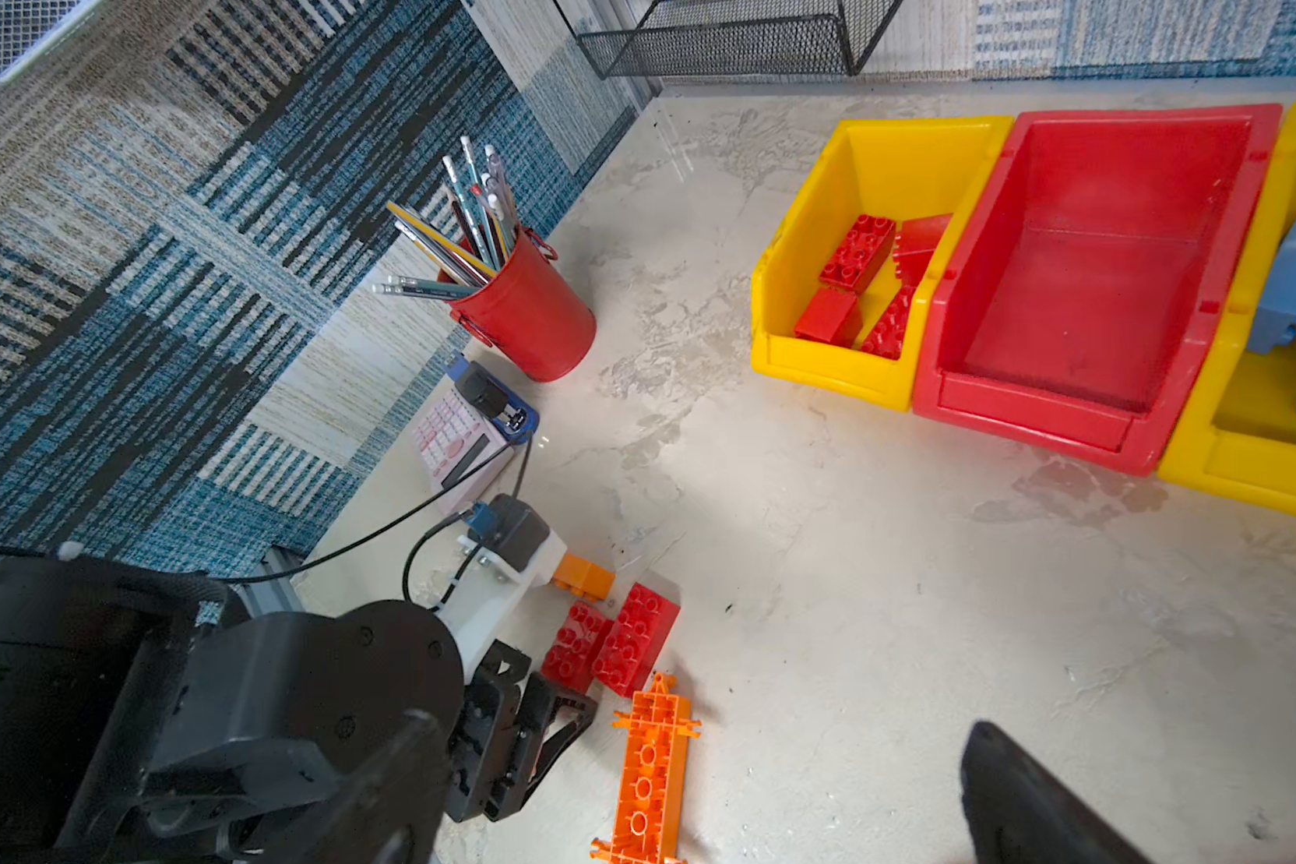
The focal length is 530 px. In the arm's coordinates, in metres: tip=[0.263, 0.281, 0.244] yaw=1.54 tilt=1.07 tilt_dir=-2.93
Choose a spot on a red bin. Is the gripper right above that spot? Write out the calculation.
Red bin: at (1097, 283)
Where the gripper would land: (885, 795)
Offset right in the picture ≈ 0.182 m
Offset up in the picture ≈ 0.268 m
Picture right, in the arm's axes = (cos(yaw), sin(yaw)) = (cos(1.54), sin(1.54)) = (0.031, 1.000)
Picture up, in the arm's axes = (-sin(yaw), cos(yaw)) = (-1.000, 0.031)
Move = offset right · picture right + offset up · picture up = 0.182 · (0.031, 1.000) + 0.268 · (-1.000, 0.031) = (-0.262, 0.190) m
Goal = tip + move = (0.263, 0.281) + (-0.262, 0.190) = (0.001, 0.471) m
Length of the move = √((-0.262)² + 0.190²) = 0.324 m
Lined up (within 0.02 m)? 0.324 ≥ 0.02, so no
